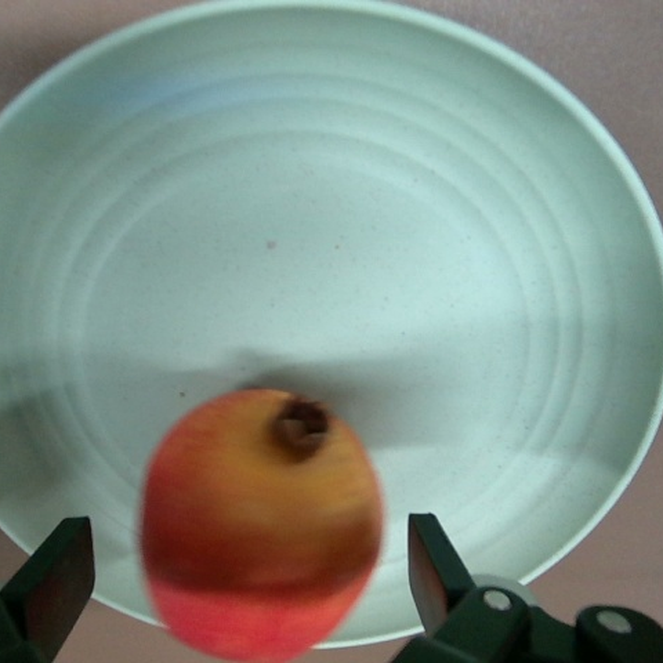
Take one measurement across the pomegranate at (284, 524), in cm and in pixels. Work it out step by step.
Actual size ≈ 7.2 cm
Opposite edges: (141, 524), (383, 524)
Size in pixels = 383 − 141 = 242 px
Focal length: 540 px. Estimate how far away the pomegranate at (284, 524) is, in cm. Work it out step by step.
Depth = focal length × actual size ÷ size in pixels = 540 × 7.2 ÷ 242 = 16.1 cm
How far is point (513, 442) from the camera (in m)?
0.199
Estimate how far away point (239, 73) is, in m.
0.148
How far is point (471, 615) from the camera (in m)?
0.101
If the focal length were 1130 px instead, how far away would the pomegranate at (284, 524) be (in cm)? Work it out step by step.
Depth = focal length × actual size ÷ size in pixels = 1130 × 7.2 ÷ 242 = 33.6 cm
